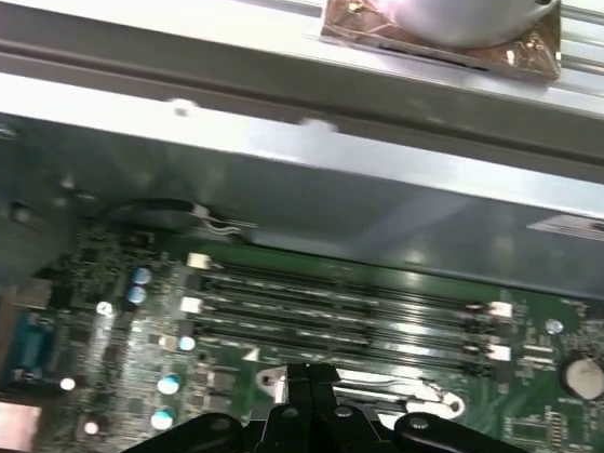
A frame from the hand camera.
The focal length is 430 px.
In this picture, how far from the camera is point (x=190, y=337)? Approx. 20 cm
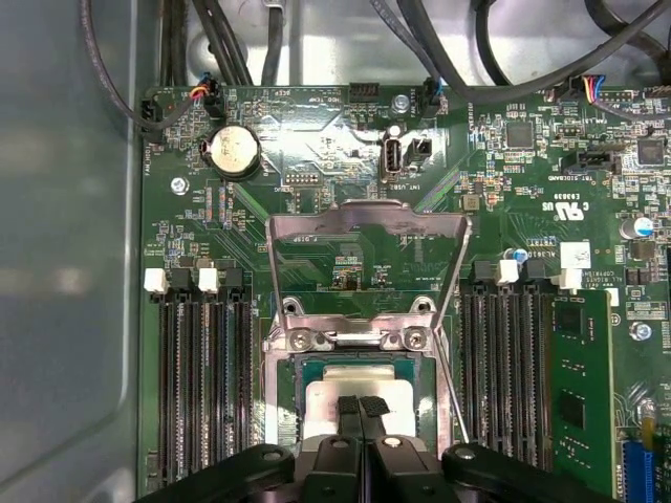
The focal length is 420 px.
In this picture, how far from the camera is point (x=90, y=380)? Approx. 14 cm
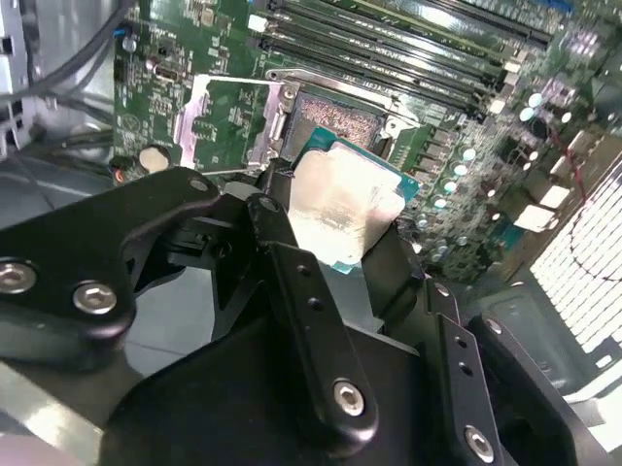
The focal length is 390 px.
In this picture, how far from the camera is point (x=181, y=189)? Approx. 10 cm
